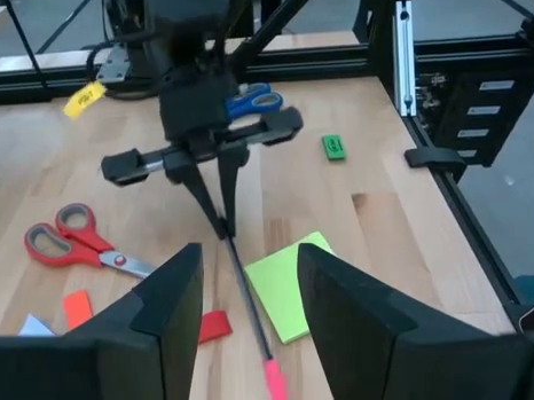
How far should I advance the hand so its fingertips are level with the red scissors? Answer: About 23.6 cm
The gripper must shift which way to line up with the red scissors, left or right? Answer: Left
